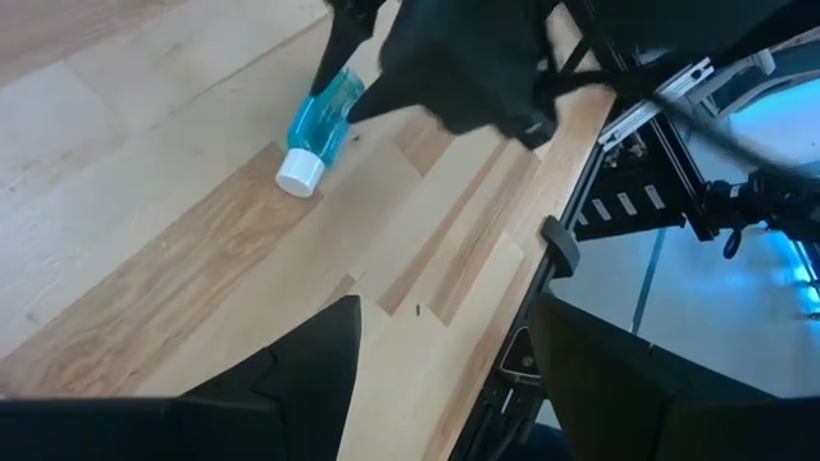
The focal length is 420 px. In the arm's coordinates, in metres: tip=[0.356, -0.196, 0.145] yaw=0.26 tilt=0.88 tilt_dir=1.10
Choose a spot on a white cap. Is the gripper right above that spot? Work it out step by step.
White cap: pixel (300, 170)
Where the gripper would land: (256, 328)
Gap right in the image ≈ 0.010 m
Gap up in the image ≈ 0.087 m
Image right, in the arm's axes = (cos(yaw), sin(yaw)) = (cos(0.26), sin(0.26)) = (0.966, 0.257)
Image up, in the arm's axes = (-sin(yaw), cos(yaw)) = (-0.257, 0.966)
Move = gap right · image right + gap up · image up = 0.010 · (0.966, 0.257) + 0.087 · (-0.257, 0.966) = (-0.013, 0.087) m
Target = tip + move = (0.356, -0.196) + (-0.013, 0.087) = (0.343, -0.109) m
Length of the move = √((-0.013)² + 0.087²) = 0.088 m
Lined up (within 0.02 m)? 0.088 ≥ 0.02, so no
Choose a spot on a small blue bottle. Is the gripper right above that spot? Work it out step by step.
Small blue bottle: pixel (320, 127)
Where the gripper would land: (256, 328)
Gap right in the image ≈ 0.020 m
Gap up in the image ≈ 0.119 m
Image right, in the arm's axes = (cos(yaw), sin(yaw)) = (cos(0.26), sin(0.26)) = (0.966, 0.257)
Image up, in the arm's axes = (-sin(yaw), cos(yaw)) = (-0.257, 0.966)
Move = gap right · image right + gap up · image up = 0.020 · (0.966, 0.257) + 0.119 · (-0.257, 0.966) = (-0.011, 0.120) m
Target = tip + move = (0.356, -0.196) + (-0.011, 0.120) = (0.345, -0.076) m
Length of the move = √((-0.011)² + 0.120²) = 0.121 m
Lined up (within 0.02 m)? 0.121 ≥ 0.02, so no
